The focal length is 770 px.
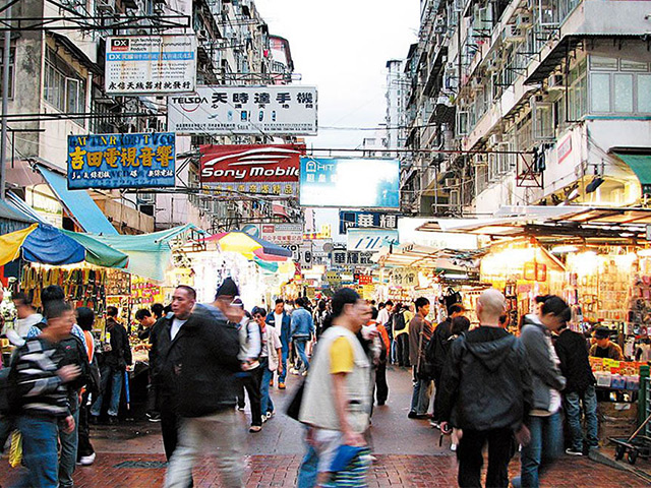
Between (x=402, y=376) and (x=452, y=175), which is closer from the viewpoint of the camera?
(x=402, y=376)

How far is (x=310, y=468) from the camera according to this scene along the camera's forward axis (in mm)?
5734

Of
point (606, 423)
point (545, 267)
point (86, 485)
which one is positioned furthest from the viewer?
point (545, 267)

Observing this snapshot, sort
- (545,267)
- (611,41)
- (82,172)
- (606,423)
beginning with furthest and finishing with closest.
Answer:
(611,41) > (82,172) > (545,267) > (606,423)

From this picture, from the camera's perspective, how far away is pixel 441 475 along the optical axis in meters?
7.82

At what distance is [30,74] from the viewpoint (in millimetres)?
16438

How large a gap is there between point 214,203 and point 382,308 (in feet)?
55.9

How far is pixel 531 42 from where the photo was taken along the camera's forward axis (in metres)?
20.5

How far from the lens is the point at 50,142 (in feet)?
55.9

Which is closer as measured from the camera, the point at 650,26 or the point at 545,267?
the point at 545,267

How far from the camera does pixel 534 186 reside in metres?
19.6

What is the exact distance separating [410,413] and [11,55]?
37.4ft

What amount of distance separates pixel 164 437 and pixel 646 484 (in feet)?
15.3

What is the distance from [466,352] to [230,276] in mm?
11319

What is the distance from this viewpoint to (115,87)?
47.9 ft

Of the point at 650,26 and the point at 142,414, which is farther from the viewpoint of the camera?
the point at 650,26

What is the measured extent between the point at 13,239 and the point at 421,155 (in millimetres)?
35863

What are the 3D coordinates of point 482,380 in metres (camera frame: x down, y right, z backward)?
(0.93, 1.07, -5.25)

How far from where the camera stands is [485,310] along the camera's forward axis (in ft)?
17.6

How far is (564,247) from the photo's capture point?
38.1 ft

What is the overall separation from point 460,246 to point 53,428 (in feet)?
29.9

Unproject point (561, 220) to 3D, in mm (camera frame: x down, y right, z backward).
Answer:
(-306, 3025, -9891)

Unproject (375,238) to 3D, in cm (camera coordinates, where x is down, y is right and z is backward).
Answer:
(-21, 186, -2859)
